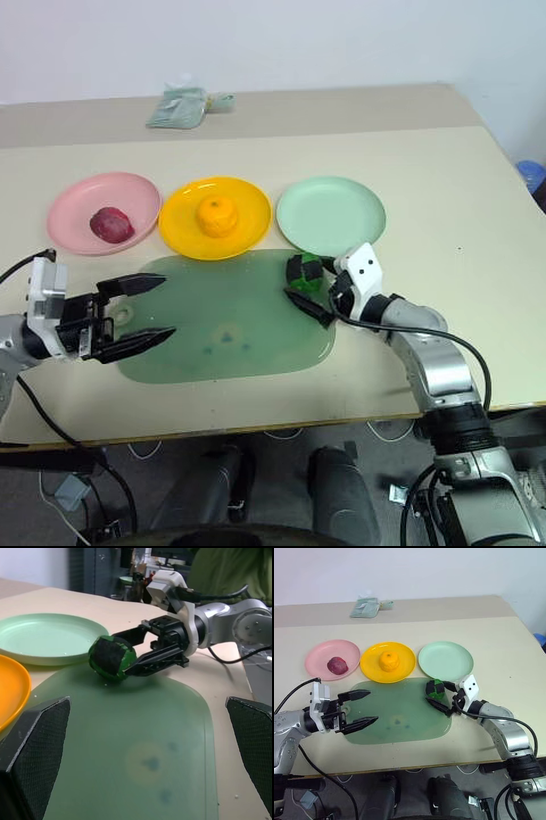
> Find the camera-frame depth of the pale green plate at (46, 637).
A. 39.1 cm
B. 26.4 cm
A. 39.1 cm
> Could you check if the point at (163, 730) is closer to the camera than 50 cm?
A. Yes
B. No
A. Yes
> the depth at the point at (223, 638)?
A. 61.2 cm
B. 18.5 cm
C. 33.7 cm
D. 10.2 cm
C. 33.7 cm
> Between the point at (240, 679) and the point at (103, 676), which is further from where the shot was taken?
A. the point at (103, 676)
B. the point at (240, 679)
B. the point at (240, 679)
